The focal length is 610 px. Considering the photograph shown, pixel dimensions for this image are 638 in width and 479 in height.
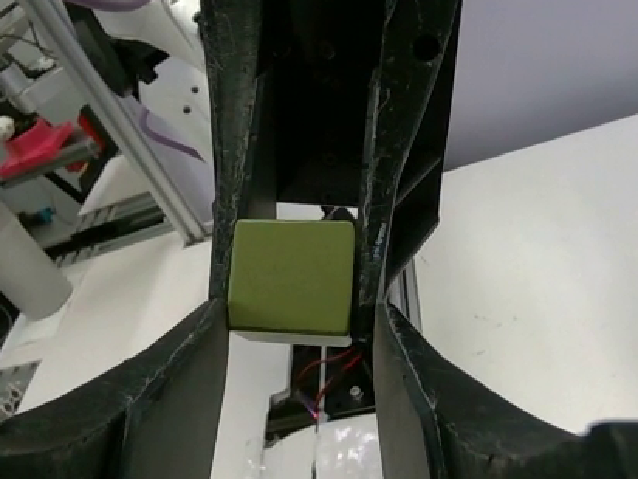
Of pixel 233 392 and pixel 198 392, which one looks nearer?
pixel 198 392

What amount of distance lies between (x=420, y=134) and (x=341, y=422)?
1.336ft

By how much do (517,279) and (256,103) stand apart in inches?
19.16

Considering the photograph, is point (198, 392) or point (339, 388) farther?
point (339, 388)

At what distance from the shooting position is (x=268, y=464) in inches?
21.88

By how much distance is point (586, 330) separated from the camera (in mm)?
527

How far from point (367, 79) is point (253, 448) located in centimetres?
45.8

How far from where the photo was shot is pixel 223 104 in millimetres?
175

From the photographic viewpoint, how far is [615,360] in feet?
1.627

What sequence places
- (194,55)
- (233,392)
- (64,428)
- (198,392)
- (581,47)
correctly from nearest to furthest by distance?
(64,428) < (198,392) < (194,55) < (233,392) < (581,47)

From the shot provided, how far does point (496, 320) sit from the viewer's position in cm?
57.6

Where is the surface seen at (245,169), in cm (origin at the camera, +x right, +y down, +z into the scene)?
(-2.0, -1.9, 16.9)

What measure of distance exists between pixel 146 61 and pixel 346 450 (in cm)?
37.6

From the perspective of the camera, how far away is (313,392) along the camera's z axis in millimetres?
597

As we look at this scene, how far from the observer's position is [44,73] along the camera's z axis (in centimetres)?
88.0

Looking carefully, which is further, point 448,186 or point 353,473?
point 448,186

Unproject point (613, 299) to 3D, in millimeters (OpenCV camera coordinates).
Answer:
(265, 54, 541)

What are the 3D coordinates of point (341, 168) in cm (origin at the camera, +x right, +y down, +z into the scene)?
(0.8, -2.5, 21.8)

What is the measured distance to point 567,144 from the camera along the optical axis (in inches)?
28.91

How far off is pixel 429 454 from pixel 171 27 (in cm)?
40.2

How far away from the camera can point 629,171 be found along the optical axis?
658mm

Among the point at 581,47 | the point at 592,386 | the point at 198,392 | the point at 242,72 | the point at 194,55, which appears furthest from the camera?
the point at 581,47
